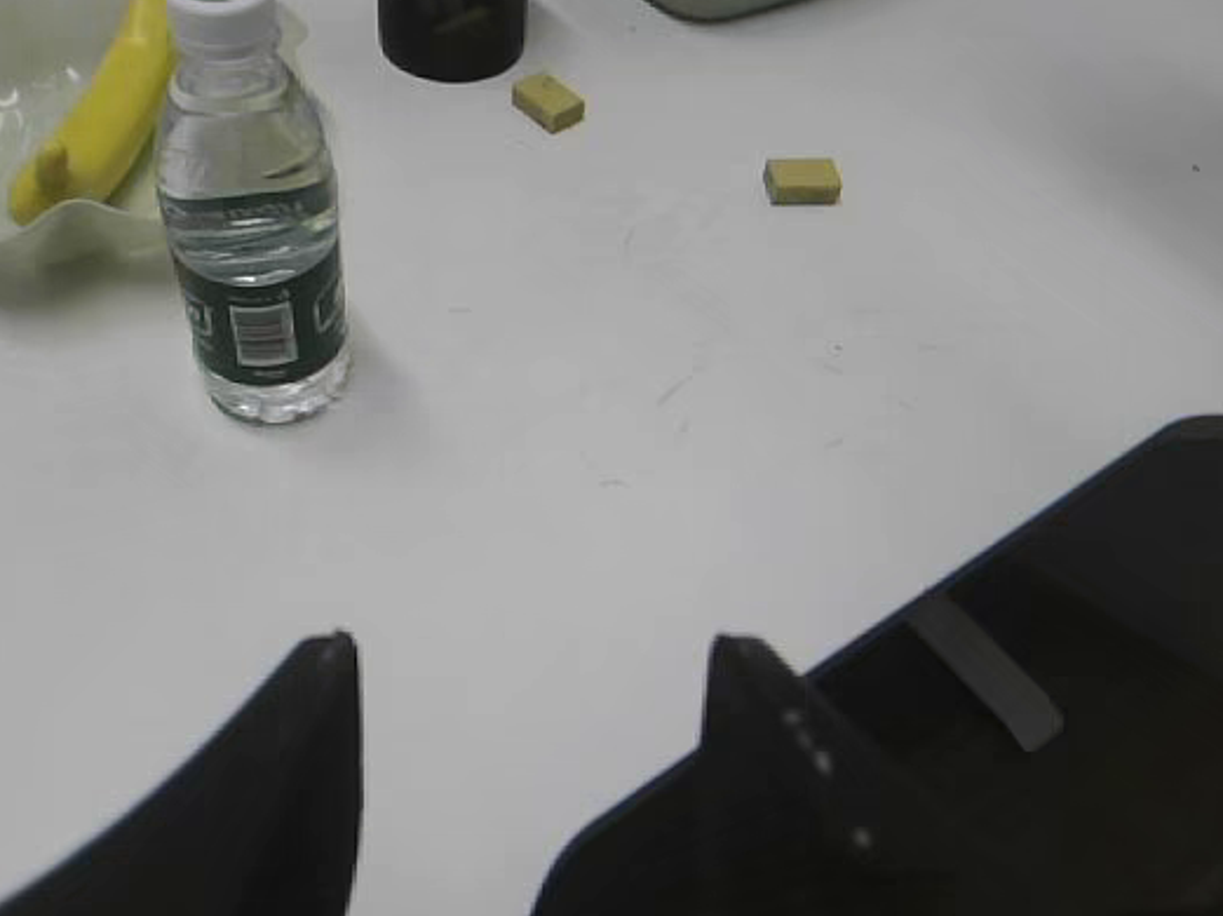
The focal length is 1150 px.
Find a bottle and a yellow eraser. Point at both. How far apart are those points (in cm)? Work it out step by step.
Bottle: at (247, 186), depth ≈ 36.0 cm
Yellow eraser: at (548, 99), depth ≈ 57.2 cm
Difference across the image ≈ 13.1 cm
Depth difference = 57.2 - 36.0 = 21.2 cm
Distance = sqrt(difference across the image^2 + depth difference^2) = sqrt(13.1^2 + 21.2^2) = 24.9 cm
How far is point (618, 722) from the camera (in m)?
0.371
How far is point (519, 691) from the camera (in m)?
0.377
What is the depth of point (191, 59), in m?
0.335
